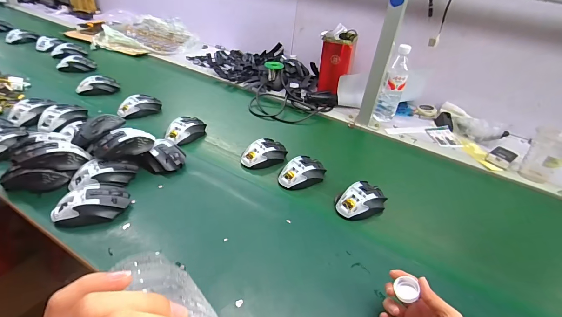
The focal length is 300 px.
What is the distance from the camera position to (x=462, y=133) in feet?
2.896

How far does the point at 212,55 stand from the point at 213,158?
67.6cm

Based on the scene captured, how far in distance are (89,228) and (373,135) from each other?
0.727 metres

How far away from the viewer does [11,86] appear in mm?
819

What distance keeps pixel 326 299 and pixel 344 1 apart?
0.935 meters

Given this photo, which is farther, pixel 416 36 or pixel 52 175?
pixel 416 36

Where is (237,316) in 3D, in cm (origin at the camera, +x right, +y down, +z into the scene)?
(-6.1, 21.7, 40.9)

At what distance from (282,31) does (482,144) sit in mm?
806

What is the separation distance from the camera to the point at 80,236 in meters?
0.482

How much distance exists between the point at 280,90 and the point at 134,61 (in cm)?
59.3

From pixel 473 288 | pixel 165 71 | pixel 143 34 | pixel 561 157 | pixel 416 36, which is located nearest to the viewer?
pixel 473 288

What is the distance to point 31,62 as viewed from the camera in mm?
1012

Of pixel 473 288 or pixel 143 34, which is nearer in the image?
pixel 473 288

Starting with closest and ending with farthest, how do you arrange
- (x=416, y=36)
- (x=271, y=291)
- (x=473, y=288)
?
1. (x=271, y=291)
2. (x=473, y=288)
3. (x=416, y=36)

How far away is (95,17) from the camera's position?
1.487 meters

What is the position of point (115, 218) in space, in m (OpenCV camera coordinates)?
(-0.291, 0.105, 0.521)

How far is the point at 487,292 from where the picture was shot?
503mm

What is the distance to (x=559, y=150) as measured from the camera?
709 millimetres

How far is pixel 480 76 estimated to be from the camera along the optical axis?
90.4 cm

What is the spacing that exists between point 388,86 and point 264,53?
584 mm

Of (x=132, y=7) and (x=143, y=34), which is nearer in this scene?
(x=143, y=34)

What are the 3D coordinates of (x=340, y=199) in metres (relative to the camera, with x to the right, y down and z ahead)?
(0.121, 0.084, 0.602)

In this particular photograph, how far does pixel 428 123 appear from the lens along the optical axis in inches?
37.19
